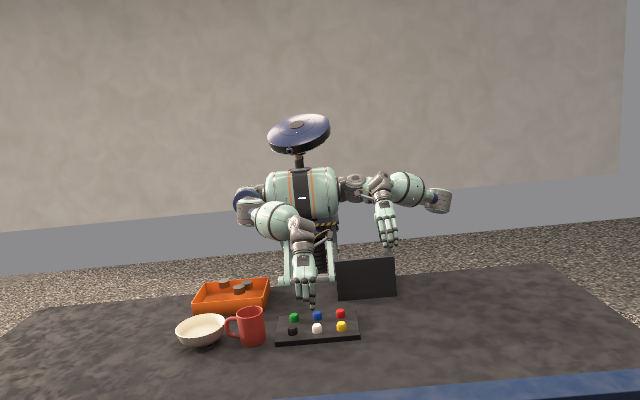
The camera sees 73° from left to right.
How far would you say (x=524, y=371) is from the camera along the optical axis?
922 millimetres

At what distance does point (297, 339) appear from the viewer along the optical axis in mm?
1109

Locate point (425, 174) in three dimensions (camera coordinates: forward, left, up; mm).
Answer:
(6488, -1568, 379)

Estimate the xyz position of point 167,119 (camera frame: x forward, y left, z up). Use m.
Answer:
(6.329, 2.211, 1.167)

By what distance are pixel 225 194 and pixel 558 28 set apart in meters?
5.273

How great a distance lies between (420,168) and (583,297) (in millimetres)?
5368

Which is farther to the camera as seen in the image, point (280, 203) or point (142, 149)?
point (142, 149)

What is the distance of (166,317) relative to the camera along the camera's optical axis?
1342mm

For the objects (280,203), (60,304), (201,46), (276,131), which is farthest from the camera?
(201,46)

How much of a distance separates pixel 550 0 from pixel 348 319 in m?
6.447

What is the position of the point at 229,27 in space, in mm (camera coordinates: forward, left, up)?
(6054, 1255, 2392)

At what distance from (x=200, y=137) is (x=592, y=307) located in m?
5.907

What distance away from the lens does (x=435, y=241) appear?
14.216ft

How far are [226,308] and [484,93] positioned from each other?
231.56 inches

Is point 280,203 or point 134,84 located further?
point 134,84

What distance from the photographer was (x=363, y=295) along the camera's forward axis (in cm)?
132.6

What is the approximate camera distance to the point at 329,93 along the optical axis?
6.241 meters

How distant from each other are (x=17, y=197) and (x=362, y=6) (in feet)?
19.045

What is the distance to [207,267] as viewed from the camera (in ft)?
13.944

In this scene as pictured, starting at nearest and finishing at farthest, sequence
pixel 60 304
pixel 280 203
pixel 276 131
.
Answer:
1. pixel 280 203
2. pixel 276 131
3. pixel 60 304

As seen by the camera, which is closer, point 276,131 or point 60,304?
point 276,131

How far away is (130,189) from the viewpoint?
258.05 inches

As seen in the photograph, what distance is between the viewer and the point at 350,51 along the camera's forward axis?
20.067 feet
